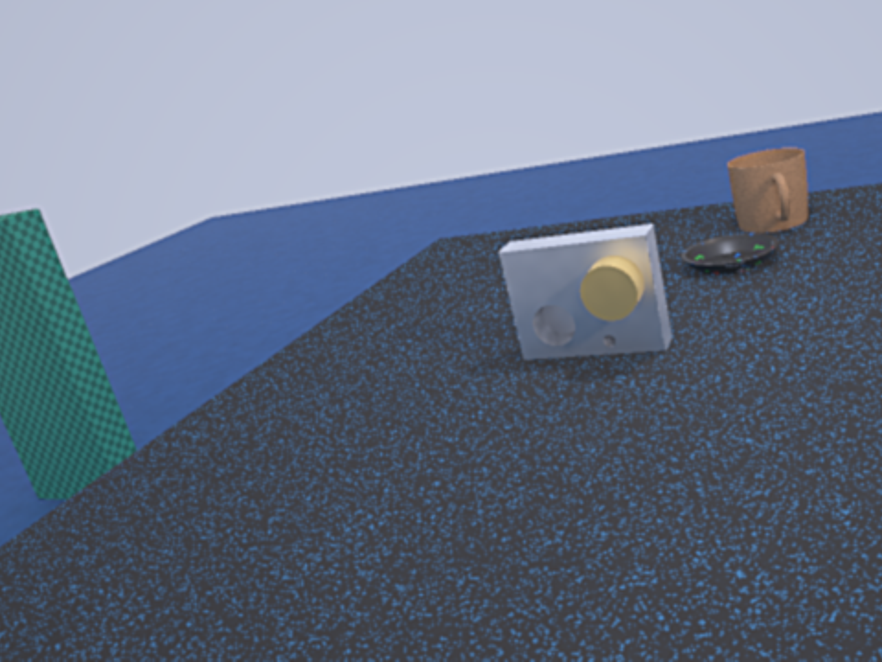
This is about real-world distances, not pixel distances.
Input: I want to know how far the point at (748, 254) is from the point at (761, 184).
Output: ~0.101 meters
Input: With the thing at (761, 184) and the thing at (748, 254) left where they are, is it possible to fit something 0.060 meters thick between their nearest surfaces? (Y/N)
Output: N
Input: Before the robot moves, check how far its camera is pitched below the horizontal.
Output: ~18 degrees
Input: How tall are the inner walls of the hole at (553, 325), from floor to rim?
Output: ~0.028 meters
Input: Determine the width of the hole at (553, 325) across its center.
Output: ~0.040 meters
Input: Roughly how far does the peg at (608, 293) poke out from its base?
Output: ~0.027 meters
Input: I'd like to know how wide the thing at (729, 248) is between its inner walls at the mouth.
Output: ~0.093 meters
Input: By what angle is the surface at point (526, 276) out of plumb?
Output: ~0 degrees
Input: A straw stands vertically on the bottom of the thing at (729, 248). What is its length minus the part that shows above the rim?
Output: ~0.015 meters
